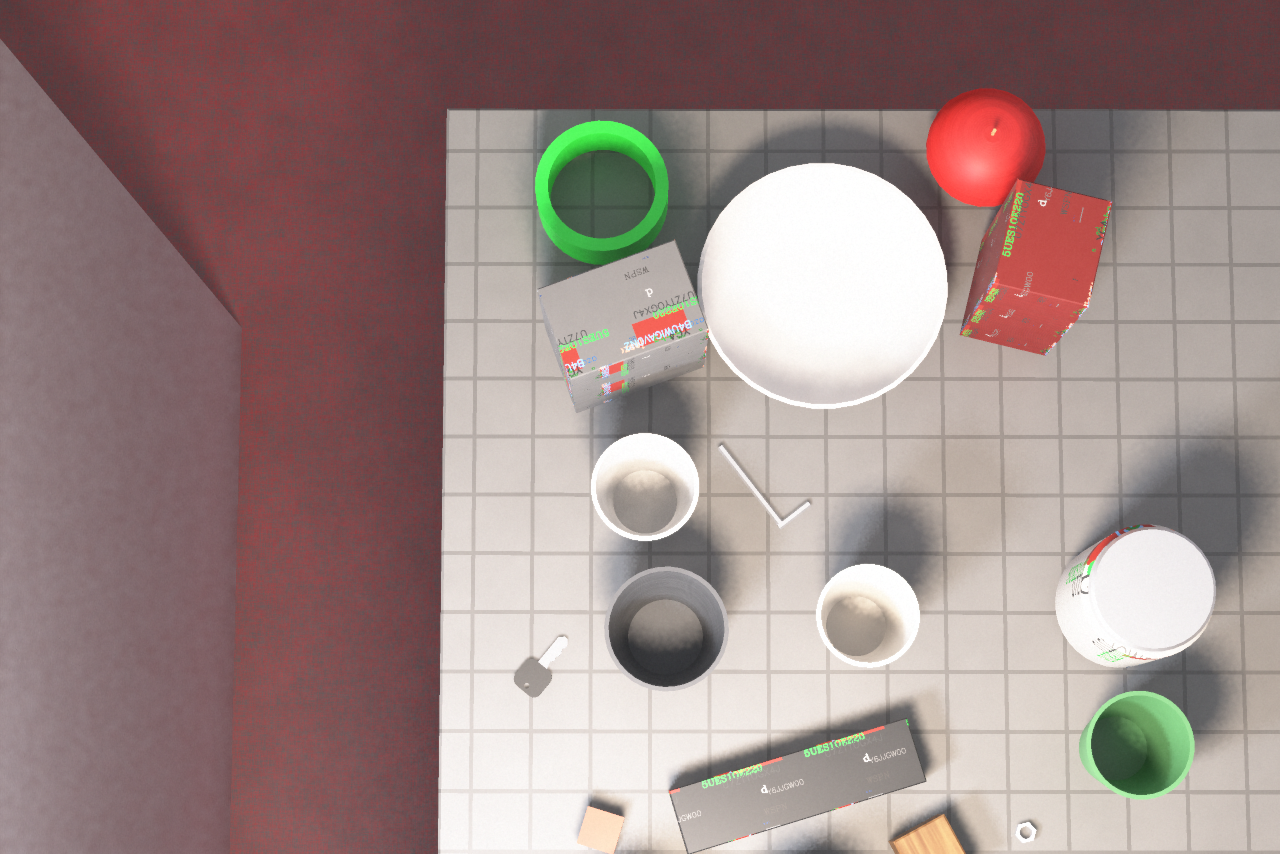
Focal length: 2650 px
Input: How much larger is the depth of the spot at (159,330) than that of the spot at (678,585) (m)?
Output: 0.55 metres
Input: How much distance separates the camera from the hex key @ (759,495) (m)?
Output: 1.87 metres
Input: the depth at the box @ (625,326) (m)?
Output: 1.74 metres
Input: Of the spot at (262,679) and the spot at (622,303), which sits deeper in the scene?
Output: the spot at (262,679)
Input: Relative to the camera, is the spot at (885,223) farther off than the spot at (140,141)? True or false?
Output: false
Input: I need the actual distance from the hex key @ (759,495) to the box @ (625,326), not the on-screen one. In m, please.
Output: 0.20 metres
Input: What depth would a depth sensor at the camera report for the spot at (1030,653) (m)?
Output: 1.86 metres
